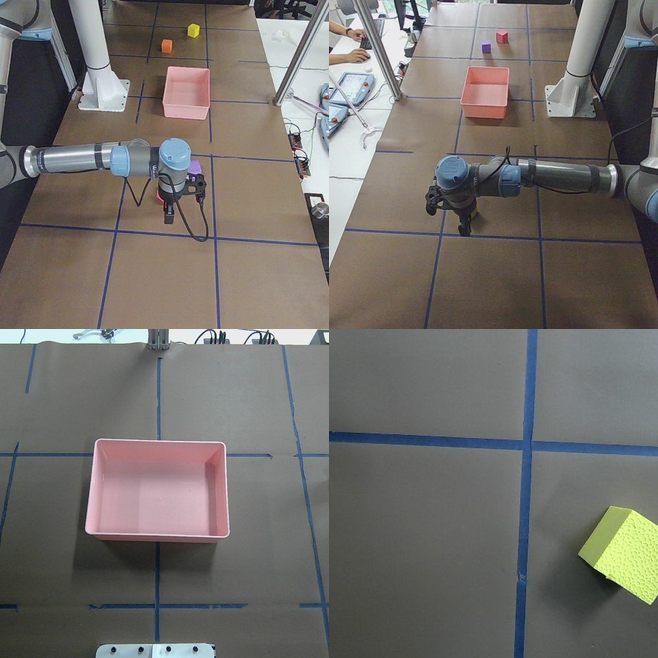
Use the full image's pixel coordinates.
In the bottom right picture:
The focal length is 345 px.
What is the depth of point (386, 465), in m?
0.338
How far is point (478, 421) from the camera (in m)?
0.340
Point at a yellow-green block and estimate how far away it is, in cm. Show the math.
Location: (634, 553)
Edge pixels: (613, 581), (652, 522)
Size in the image = √((652 - 613)² + (581 - 522)²) = 71 px
Physical size ≈ 6.0 cm
Depth = focal length · physical size / size in the image = 345 · 6.0 / 71 = 29.2 cm
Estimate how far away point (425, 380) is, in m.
0.335
